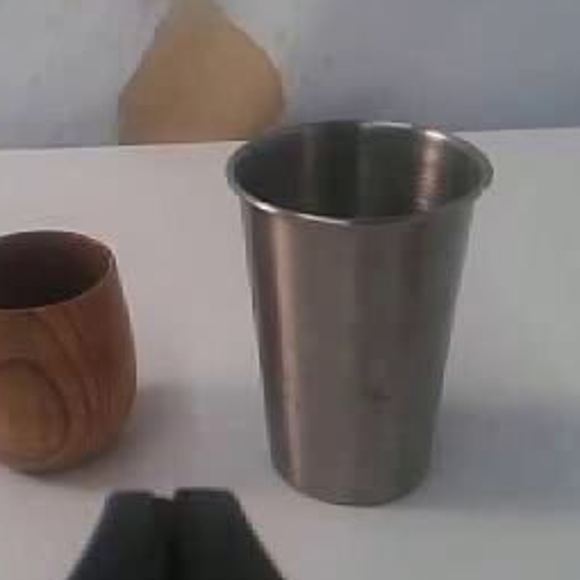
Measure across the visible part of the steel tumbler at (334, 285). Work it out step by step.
Actual size ≈ 13.3 cm
Edges: (291, 485), (370, 123)
Size in pixels = √((370 − 291)² + (485 − 123)²) = 371 px
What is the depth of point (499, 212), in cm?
60.5
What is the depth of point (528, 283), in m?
0.53
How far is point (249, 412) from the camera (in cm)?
44.8
